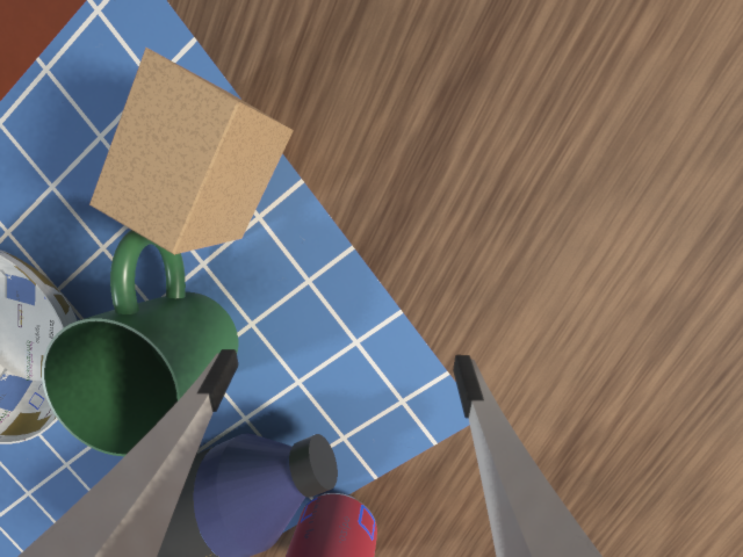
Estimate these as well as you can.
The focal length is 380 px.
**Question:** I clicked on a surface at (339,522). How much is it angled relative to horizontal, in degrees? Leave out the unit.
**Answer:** 90

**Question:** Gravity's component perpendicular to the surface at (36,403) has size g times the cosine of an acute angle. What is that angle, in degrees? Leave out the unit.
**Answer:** 42

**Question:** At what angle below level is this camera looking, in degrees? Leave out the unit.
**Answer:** 76

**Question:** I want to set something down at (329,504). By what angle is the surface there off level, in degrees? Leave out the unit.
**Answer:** 90

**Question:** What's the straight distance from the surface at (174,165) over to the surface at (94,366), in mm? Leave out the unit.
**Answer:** 131

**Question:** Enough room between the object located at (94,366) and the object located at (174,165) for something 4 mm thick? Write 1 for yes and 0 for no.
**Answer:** 1

